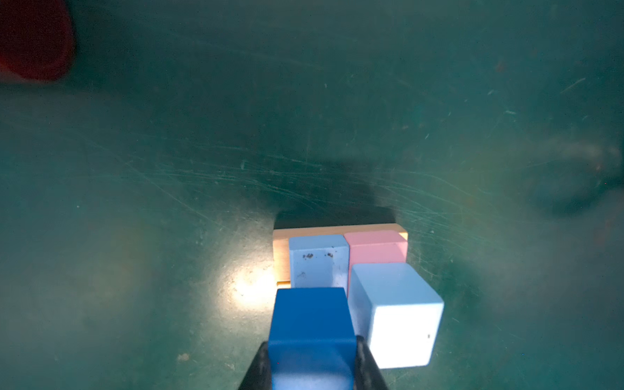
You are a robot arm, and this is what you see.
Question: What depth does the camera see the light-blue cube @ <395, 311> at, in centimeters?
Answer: 8.9 cm

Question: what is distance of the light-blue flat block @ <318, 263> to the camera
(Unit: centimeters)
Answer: 11.3 cm

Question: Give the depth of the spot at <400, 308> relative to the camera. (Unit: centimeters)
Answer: 8.9 cm

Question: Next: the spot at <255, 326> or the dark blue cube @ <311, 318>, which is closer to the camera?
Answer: The dark blue cube @ <311, 318>

